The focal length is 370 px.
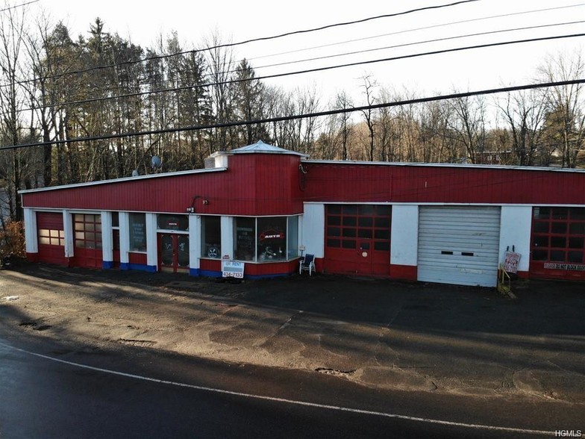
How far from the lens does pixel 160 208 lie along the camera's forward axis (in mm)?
17134

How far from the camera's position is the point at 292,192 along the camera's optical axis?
15914 mm

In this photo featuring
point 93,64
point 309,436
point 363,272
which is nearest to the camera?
point 309,436

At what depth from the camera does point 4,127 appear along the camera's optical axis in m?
25.2

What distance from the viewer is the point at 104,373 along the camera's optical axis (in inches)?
302

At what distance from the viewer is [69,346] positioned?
9.32 meters

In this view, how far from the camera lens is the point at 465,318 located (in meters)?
10.6

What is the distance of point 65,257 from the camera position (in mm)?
19862

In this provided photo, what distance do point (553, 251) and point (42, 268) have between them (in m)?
23.8

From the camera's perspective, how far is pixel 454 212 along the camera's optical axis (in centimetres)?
1475

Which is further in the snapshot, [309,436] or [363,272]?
[363,272]

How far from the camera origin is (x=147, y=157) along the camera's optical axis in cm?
3192

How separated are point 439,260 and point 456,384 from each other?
28.4 ft

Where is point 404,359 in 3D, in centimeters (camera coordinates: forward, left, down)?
(809, -244, 306)

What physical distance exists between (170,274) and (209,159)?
240 inches

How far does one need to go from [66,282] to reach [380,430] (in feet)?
51.7

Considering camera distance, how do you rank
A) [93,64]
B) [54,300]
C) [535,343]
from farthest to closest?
[93,64]
[54,300]
[535,343]

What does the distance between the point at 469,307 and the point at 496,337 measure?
2579 millimetres

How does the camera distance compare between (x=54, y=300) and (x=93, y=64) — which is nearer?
(x=54, y=300)

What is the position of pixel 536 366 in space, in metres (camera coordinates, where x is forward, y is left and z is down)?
(7.56, -5.01, 3.02)

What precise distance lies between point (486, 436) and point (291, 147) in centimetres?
3542

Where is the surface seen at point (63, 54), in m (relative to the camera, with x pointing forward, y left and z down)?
(27.93, 17.38, -12.53)

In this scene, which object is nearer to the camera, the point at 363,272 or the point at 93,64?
the point at 363,272
